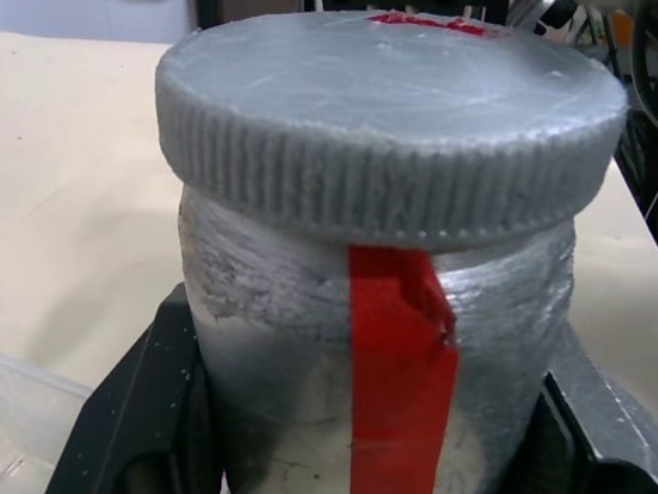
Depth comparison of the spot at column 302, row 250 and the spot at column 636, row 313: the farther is the spot at column 636, row 313.
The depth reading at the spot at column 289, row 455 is 62 millimeters.
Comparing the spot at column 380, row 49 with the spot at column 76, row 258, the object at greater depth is the spot at column 76, row 258.
